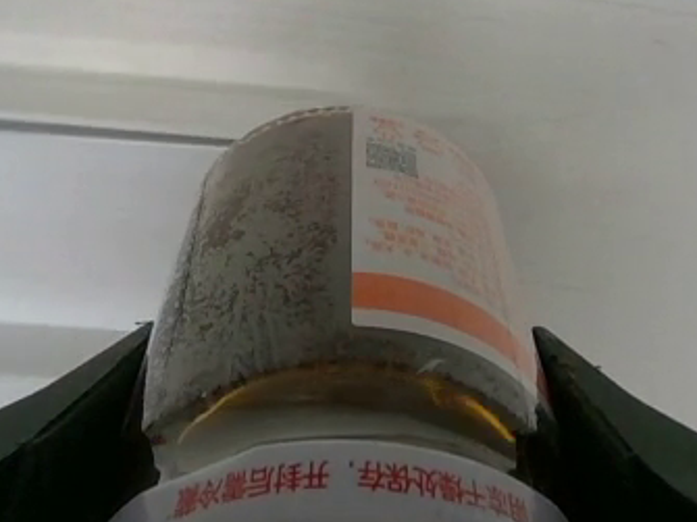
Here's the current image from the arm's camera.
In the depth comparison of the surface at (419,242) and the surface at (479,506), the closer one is the surface at (479,506).
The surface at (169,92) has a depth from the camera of 25cm.
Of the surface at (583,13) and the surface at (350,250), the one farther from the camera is the surface at (583,13).
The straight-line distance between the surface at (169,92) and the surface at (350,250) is 17cm.
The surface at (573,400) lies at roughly 11cm from the camera.
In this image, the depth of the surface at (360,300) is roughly 10cm.
